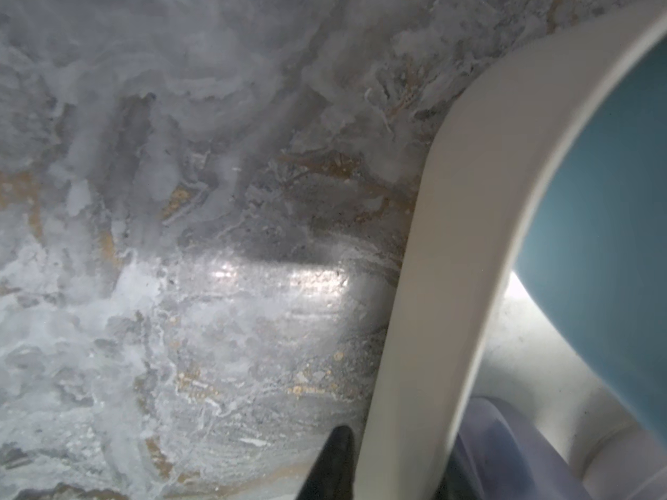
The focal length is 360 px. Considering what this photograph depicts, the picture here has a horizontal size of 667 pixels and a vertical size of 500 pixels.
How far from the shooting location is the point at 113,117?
0.117 metres

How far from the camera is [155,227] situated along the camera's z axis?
130 millimetres

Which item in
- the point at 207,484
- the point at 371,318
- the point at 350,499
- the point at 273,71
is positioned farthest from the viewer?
the point at 207,484

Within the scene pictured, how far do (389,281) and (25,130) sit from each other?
121 mm

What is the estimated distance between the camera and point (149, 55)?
0.365 ft

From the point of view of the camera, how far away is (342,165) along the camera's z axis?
0.124 metres

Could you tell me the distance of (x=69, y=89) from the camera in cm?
11.4

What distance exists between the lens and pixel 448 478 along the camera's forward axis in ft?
0.225

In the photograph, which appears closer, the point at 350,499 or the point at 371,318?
the point at 350,499

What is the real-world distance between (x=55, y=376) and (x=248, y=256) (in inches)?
3.27

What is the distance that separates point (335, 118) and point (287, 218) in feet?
0.119

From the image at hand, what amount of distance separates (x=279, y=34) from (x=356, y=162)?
4.2 centimetres

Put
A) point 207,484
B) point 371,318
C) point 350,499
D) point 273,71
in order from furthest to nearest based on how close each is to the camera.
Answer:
1. point 207,484
2. point 371,318
3. point 273,71
4. point 350,499

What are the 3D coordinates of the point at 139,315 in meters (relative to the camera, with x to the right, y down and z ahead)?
(-0.068, 0.022, 0.143)

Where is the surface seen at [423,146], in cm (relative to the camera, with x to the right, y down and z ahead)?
(3.2, -3.4, 12.2)

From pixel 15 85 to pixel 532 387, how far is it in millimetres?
219

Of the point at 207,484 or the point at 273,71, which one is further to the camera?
the point at 207,484

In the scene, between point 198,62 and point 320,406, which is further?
point 320,406

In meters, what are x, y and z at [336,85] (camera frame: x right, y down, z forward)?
(0.002, -0.049, 0.115)

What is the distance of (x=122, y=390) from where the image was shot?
154mm

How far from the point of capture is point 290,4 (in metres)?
0.106

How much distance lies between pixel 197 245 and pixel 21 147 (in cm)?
5.3

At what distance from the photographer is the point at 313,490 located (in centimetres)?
7.3
